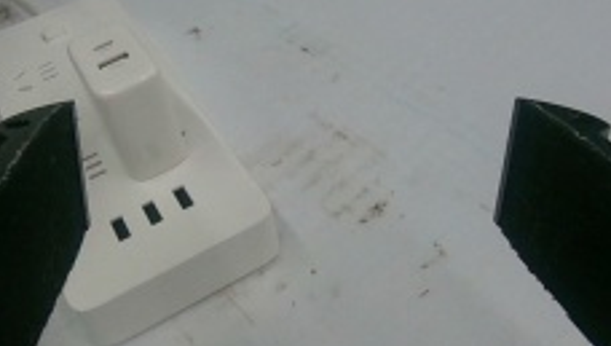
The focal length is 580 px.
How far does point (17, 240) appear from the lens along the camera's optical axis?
0.082 metres

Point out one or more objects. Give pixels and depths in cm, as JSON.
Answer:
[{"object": "strip", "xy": [207, 237], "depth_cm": 22.1}]

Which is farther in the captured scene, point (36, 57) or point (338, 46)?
point (338, 46)

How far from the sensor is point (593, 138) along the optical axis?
96 mm

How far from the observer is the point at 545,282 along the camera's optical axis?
0.347ft

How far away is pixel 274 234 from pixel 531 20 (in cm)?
21.1

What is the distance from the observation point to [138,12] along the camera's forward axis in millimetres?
388

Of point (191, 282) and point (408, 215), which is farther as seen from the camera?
point (408, 215)

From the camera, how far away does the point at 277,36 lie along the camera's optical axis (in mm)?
356

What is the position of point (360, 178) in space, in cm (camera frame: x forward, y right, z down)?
(27.6, 2.5, 0.2)

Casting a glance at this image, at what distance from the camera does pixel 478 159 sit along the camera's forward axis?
279 millimetres

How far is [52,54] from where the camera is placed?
0.311 meters

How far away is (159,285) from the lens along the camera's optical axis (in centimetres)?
21.5

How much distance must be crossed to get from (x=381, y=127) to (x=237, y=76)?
0.091 metres

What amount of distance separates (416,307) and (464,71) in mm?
146

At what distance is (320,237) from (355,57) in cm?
12.6

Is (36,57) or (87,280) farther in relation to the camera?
(36,57)

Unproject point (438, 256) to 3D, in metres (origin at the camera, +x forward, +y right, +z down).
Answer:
(0.245, 0.053, 0.034)
